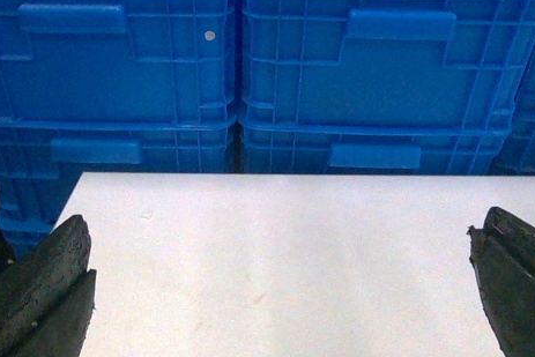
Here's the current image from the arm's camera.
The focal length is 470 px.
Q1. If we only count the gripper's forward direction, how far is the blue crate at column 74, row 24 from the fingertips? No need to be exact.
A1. The blue crate at column 74, row 24: 37 cm.

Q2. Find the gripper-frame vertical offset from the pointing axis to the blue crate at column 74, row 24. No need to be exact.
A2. Shift 8 cm down.

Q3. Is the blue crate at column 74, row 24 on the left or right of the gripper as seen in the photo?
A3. Left, no doubt.

